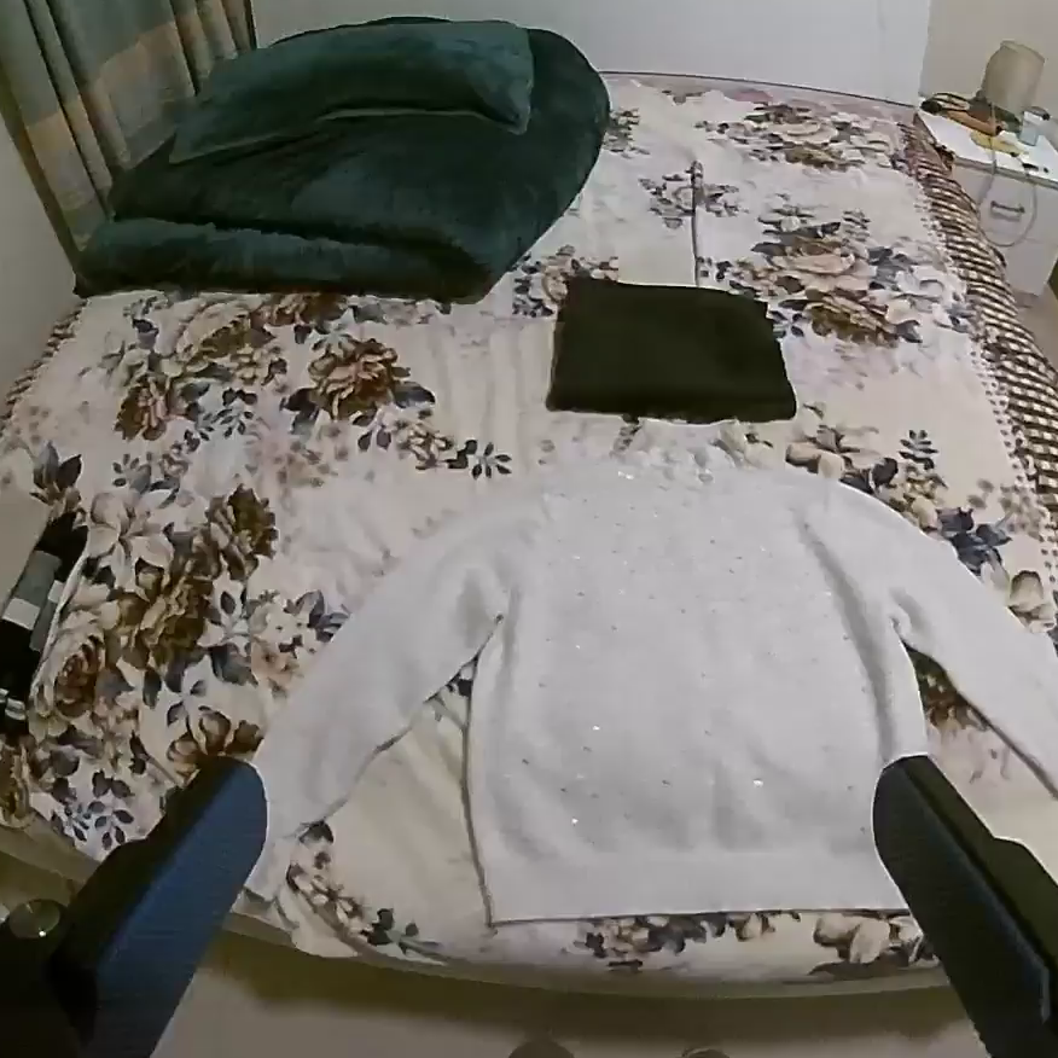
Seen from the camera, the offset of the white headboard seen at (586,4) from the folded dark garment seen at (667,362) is 0.077 m left, 1.106 m up and 0.555 m forward.
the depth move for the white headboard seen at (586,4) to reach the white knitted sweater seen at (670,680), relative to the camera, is closer
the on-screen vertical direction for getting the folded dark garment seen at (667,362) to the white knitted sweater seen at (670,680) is down
